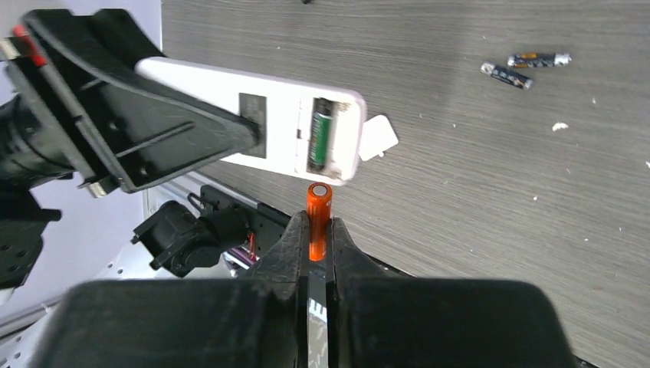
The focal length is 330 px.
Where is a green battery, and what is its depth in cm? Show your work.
Position in the image: (323, 105)
Endpoints: (315, 170), (324, 98)
Span in the image = √((324 - 315)² + (170 - 98)²) = 73 px
Physical span ≈ 4.1 cm
Depth = focal length · physical span / span in the image = 330 · 4.1 / 73 = 18.5 cm
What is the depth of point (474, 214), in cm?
32.2
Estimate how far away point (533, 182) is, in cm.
28.6
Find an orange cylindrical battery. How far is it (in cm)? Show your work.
Position in the image: (319, 192)
Endpoints: (319, 182), (319, 260)
Span in the image = 260 - 182 = 78 px
Physical span ≈ 3.2 cm
Depth = focal length · physical span / span in the image = 330 · 3.2 / 78 = 13.5 cm
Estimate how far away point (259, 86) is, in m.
0.17
